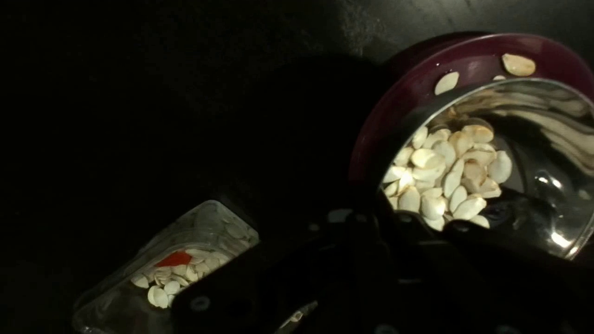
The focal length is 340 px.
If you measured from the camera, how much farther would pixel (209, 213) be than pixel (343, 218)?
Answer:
roughly 127 millimeters
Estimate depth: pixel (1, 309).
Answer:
roughly 316 millimeters
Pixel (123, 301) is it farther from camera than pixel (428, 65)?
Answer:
yes
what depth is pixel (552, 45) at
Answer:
roughly 219 millimeters
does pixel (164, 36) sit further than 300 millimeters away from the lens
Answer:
no
